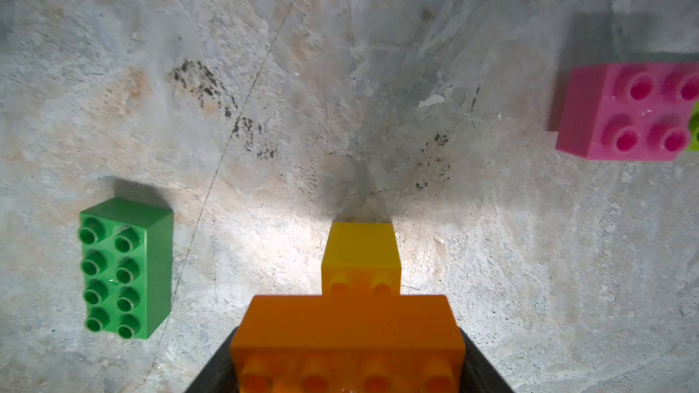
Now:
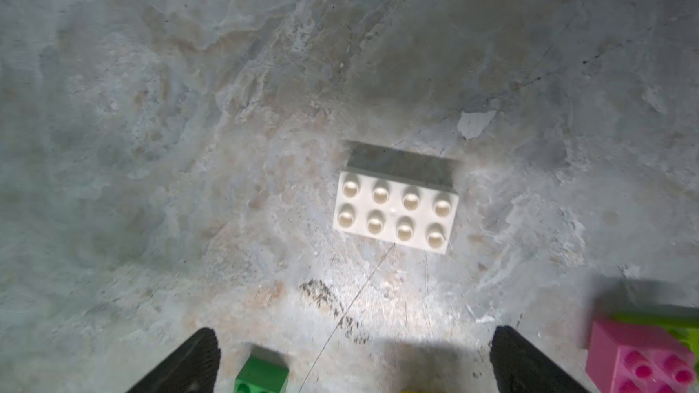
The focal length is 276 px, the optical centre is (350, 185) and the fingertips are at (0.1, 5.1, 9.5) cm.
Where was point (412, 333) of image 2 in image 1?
[335, 133]
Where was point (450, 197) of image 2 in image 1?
out of view
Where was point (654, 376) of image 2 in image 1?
[651, 102]
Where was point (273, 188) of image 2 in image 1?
out of view
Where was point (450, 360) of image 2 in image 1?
[387, 169]
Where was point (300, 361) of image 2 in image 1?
[186, 196]
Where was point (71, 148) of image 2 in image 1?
out of view
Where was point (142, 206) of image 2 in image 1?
out of view
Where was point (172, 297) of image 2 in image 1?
out of view
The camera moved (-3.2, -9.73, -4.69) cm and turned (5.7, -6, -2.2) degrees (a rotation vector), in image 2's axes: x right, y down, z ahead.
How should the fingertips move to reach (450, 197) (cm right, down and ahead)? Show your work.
In image 1: out of view, so can't triangulate
Depth ≈ 13.8 cm
Right of the camera = (x - centre x) * depth / focal length = (450 - 350) * 13.8 / 276 = 5.0 cm
Down from the camera = (y - centre y) * depth / focal length = (197 - 185) * 13.8 / 276 = 0.6 cm
From the fingertips = (right, down, depth) - fingertips = (5.0, 0.6, 13.8) - (0.1, 5.1, 9.5) = (4.9, -4.5, 4.3) cm
Between the fingers? no
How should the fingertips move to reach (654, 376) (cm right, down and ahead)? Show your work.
In image 1: (651, 102)
Lens distortion: small
Corrected for the turn = (651, 102) rotated by (-5.7, 6, 2.2) degrees = (717, 136)
Disparity in y = 136 - 376 = -240 px
Pixels from centre = 136 - 185 = -49 px
Depth = (focal length * move down - pixels from centre * move ahead) / disparity = (276 * (-9.73) - (-49) * (-4.69)) / (-240) = (-2685.48 - 229.81) / (-240) = -2915.29 / (-240) = 12.1 cm
Right of the camera ≈ 13.4 cm
Down from the camera ≈ 7.8 cm
From the fingertips = (right, down, depth) - fingertips = (13.4, 7.8, 12.1) - (0.1, 5.1, 9.5) = (13.3, 2.7, 2.6) cm
Between the fingers? no
